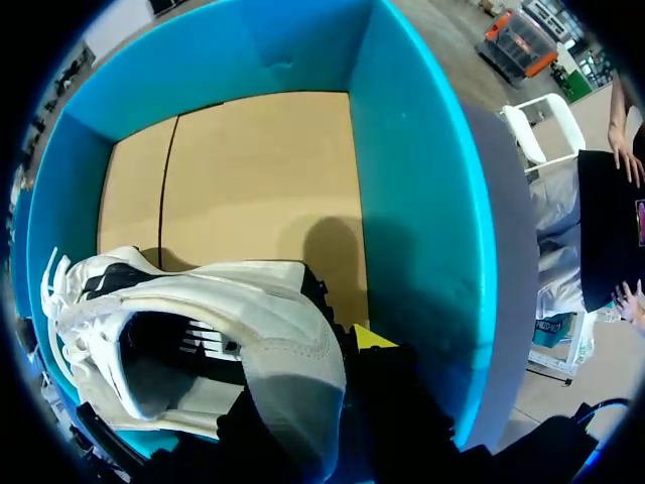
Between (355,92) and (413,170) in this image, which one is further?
(355,92)

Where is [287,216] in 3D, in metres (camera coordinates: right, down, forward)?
(-0.044, -0.028, 0.184)

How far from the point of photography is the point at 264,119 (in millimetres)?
184

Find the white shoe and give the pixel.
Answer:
(192, 323)

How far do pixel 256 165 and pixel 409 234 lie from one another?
154mm

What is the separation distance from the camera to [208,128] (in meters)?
0.175

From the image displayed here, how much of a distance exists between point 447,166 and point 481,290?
0.158 feet

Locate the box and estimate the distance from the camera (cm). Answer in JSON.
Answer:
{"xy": [413, 182], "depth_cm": 9.9}

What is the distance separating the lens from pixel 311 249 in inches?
7.31

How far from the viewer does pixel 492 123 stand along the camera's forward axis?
9.53 inches

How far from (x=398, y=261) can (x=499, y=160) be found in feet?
0.913

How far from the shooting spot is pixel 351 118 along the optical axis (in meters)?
0.197

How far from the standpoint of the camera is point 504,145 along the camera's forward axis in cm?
24.1

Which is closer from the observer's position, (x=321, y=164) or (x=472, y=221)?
(x=472, y=221)

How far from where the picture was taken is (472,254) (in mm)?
63

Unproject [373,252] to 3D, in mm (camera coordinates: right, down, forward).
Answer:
(30, 4, 172)

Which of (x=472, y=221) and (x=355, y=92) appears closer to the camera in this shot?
(x=472, y=221)

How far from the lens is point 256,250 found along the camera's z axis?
0.179 metres

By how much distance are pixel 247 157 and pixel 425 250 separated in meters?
0.179
